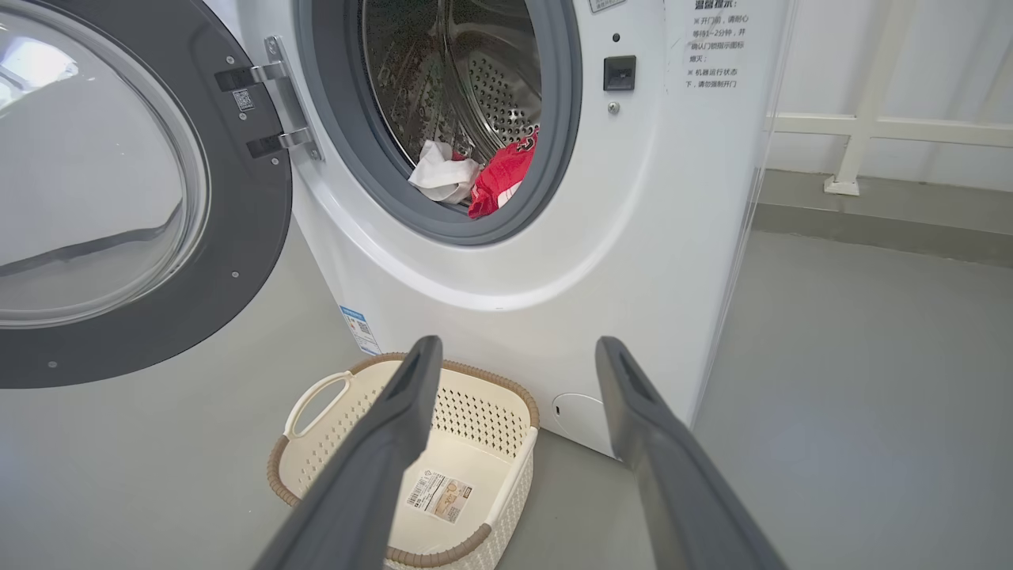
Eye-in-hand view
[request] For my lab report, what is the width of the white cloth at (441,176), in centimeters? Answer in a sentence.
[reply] To grasp the white cloth at (441,176), the gripper must open about 7.4 cm.
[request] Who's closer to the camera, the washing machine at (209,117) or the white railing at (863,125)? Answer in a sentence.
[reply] Between the washing machine at (209,117) and the white railing at (863,125), the one closer to the camera is the washing machine.
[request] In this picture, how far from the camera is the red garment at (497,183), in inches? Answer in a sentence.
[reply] From the lens, the red garment at (497,183) is about 16.9 in away.
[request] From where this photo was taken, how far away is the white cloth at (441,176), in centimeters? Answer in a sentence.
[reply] The estimated depth of the white cloth at (441,176) from the camera is 47.4 cm.
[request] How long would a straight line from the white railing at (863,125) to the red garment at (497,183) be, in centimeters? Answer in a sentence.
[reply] Measured in 3D, the distance from the white railing at (863,125) to the red garment at (497,183) is 78.0 cm.
